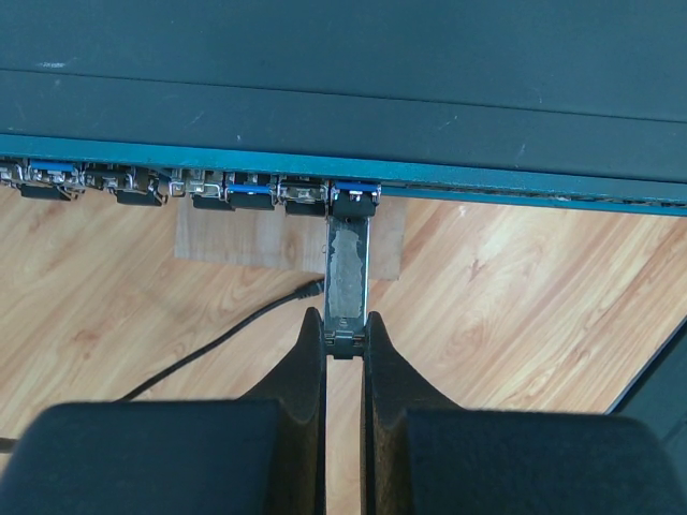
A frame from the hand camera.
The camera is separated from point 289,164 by 10.5 cm.
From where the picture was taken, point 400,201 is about 41.1 cm away.
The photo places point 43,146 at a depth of 10.3 cm.
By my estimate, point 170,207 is 41.7 cm from the camera.
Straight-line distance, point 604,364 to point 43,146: 49.3 cm.
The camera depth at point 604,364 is 43.2 cm.
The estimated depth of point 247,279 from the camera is 42.2 cm.
